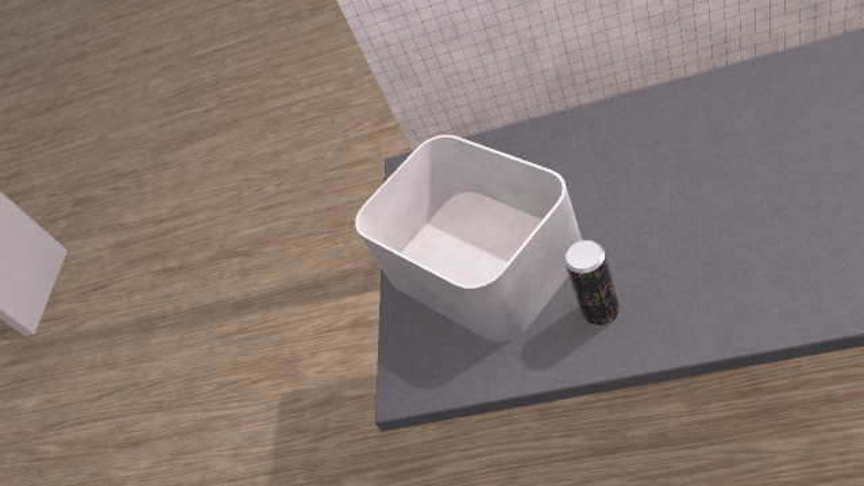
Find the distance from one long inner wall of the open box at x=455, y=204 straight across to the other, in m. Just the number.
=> 0.216
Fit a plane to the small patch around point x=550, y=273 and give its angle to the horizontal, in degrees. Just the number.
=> 90
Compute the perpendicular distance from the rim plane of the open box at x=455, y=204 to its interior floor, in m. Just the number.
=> 0.134
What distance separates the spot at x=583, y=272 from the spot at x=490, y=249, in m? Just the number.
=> 0.265
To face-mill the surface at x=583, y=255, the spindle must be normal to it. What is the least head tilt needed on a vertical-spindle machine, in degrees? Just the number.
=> 0
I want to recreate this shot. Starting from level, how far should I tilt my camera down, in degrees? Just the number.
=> 46
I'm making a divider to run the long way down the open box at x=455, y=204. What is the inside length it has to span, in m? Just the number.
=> 0.275
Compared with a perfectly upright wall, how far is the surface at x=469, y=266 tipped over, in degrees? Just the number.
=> 90
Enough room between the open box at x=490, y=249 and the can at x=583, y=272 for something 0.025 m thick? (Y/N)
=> Y
